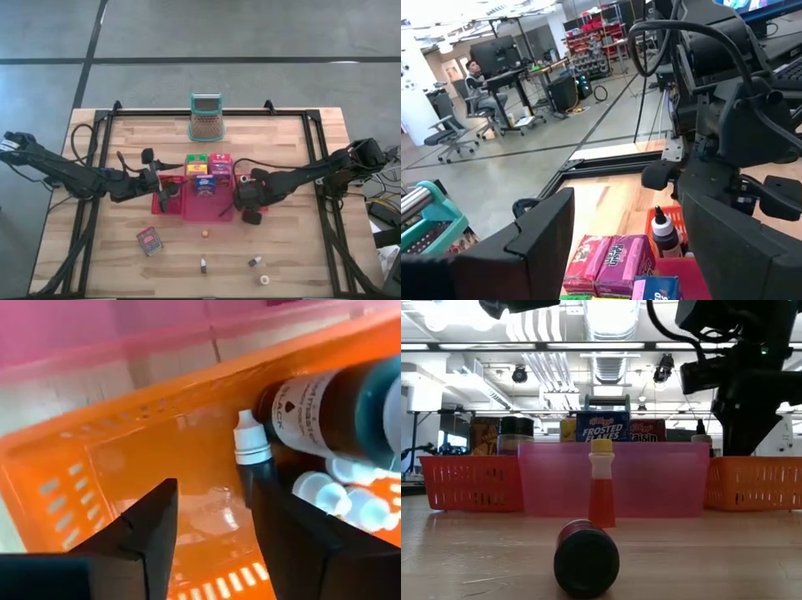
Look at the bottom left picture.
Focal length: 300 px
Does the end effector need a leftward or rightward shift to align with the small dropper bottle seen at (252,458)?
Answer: Right
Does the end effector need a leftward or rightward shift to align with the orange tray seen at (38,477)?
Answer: Left
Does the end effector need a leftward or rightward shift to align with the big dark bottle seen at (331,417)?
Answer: Right
